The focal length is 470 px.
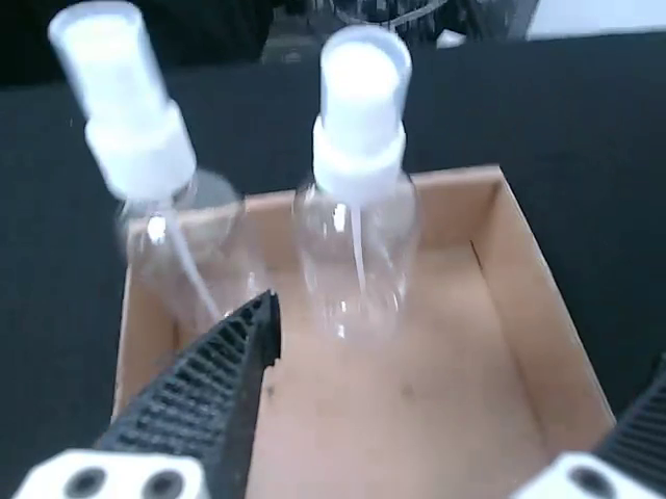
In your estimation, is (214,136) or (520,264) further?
(214,136)

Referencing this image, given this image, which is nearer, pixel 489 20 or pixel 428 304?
pixel 428 304

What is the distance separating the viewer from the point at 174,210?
13.2 cm

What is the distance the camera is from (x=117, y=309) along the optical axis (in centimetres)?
22.8

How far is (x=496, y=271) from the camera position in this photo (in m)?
0.214

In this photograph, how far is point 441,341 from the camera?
0.214m

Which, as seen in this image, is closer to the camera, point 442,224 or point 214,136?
point 442,224

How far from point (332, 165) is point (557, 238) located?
6.26 inches

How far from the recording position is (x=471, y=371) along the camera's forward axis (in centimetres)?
20.6

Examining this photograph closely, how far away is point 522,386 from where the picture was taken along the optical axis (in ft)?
0.661

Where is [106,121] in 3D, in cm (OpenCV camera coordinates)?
(-5.0, -2.8, 10.8)

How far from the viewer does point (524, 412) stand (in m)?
0.196

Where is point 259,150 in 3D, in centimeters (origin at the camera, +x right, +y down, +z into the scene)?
(-3.9, -5.4, 27.2)

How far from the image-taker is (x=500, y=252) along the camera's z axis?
0.685 feet

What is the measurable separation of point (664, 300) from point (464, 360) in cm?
9.5

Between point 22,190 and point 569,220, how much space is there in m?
0.296

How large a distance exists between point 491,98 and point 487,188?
0.361ft
